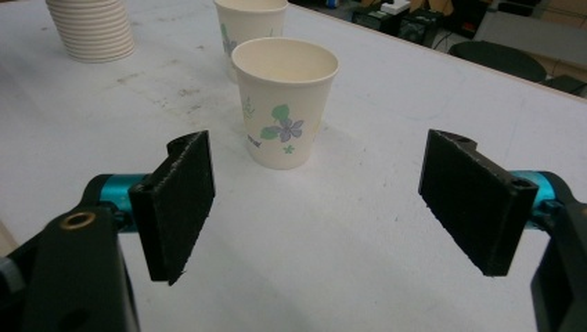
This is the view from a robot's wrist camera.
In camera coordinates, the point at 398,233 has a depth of 20.3 cm.
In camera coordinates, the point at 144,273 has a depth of 16.9 cm.
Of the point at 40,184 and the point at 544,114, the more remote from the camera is the point at 544,114.
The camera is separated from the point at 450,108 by 33.1 cm.
